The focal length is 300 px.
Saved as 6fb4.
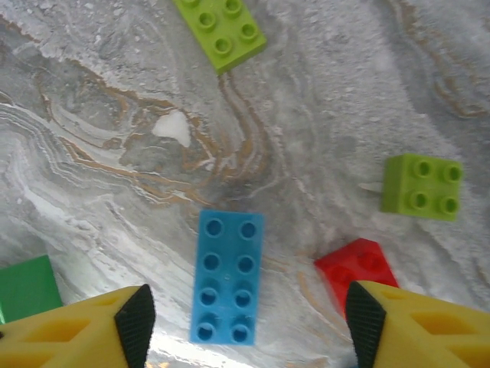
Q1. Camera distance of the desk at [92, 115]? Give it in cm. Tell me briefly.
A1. About 16.1 centimetres.

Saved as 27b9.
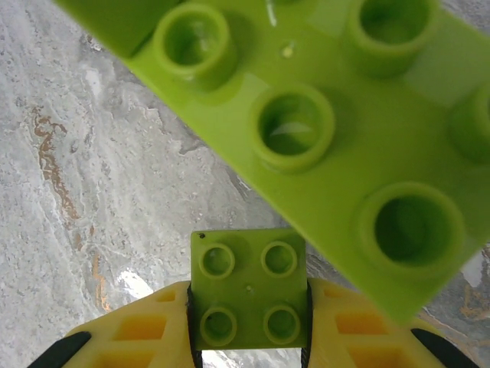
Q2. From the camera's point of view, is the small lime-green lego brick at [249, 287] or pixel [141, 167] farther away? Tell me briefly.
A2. That's pixel [141, 167].

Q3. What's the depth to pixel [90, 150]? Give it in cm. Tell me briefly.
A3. 16.2 centimetres or so.

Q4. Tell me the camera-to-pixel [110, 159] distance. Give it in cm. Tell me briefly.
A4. Roughly 15.9 centimetres from the viewpoint.

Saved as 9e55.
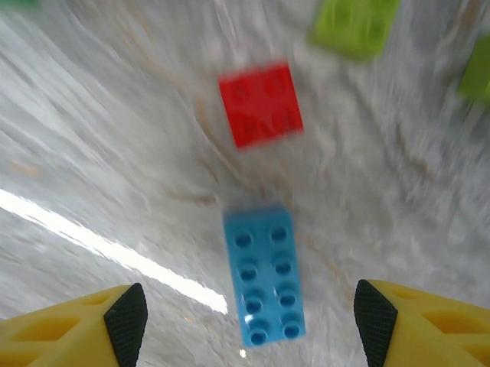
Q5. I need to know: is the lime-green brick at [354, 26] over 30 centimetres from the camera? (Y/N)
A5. N.

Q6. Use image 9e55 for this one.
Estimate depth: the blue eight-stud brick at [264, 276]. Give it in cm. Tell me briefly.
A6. 14.2 centimetres or so.

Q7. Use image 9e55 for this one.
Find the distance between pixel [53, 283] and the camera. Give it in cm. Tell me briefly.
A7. 15.0 centimetres.

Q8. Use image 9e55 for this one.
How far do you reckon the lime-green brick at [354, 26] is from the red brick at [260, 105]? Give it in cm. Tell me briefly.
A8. Best guess: 5.2 centimetres.

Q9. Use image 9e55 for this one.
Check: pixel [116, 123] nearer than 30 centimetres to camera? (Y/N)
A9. Y.

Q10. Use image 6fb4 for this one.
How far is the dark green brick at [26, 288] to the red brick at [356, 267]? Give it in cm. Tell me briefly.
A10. Looks like 15.4 centimetres.

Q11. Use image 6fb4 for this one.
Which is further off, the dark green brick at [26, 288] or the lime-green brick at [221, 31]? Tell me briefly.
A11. The lime-green brick sits farther back.

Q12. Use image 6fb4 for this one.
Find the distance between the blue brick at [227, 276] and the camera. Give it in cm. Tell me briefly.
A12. It's 14.3 centimetres away.

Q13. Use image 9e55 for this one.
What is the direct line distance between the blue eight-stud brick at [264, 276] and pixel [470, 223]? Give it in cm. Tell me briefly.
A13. roughly 12.3 centimetres

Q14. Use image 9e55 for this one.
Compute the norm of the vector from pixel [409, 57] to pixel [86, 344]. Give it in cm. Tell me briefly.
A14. Around 17.8 centimetres, point to point.

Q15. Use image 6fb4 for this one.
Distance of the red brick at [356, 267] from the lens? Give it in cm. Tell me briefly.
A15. Around 14.8 centimetres.

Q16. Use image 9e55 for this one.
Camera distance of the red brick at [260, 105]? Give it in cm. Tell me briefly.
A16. Somewhere near 12.9 centimetres.

